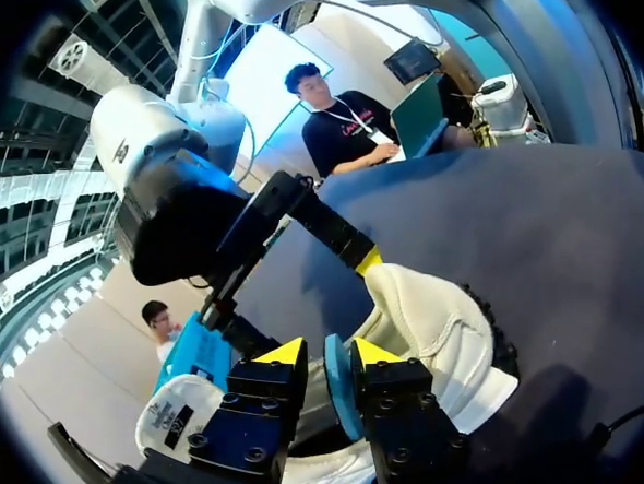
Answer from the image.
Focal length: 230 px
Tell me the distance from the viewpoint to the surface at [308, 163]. 79.2 inches
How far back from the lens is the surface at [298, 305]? 16.8 inches
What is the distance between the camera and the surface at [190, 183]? 3.6 inches
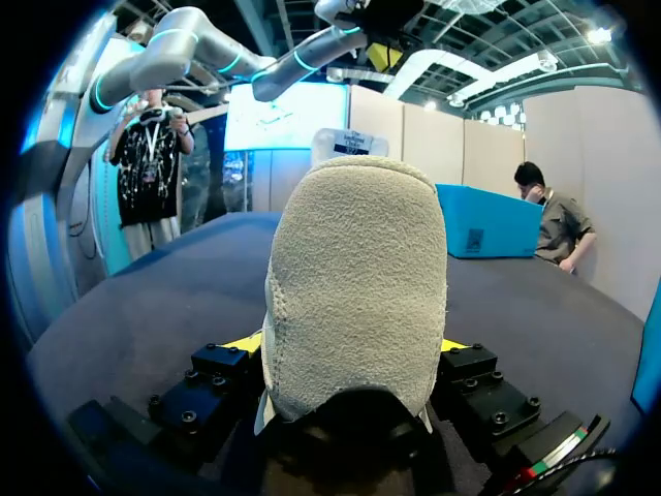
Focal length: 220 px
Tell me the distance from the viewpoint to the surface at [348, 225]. 2.9 inches
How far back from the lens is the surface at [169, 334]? 5.5 inches
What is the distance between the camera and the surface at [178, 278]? 9.5 inches
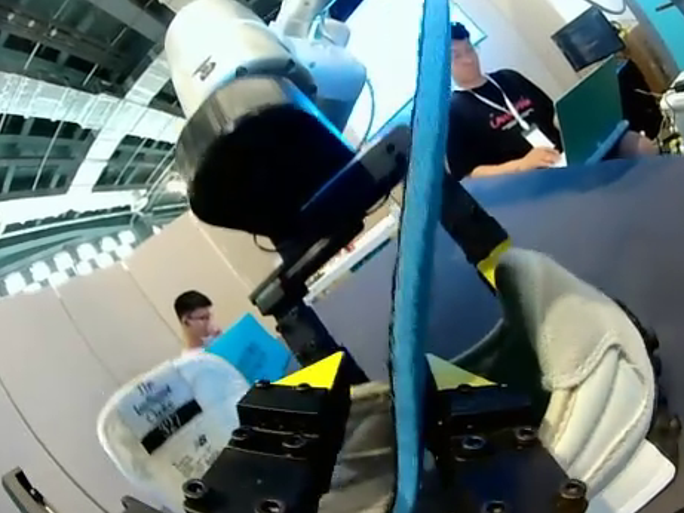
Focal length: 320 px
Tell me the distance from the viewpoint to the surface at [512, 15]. 63.8 inches
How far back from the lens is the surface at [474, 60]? 39.2 inches
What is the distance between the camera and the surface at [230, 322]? 101.0 inches
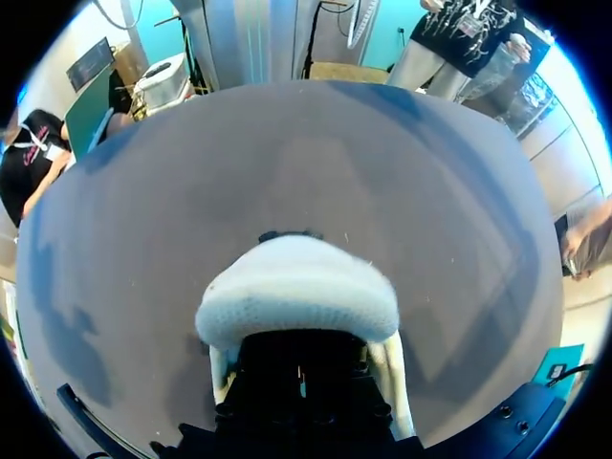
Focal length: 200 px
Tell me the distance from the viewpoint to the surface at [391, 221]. 6.7 inches
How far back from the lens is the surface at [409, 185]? 7.2 inches
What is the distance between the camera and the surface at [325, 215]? 6.5 inches
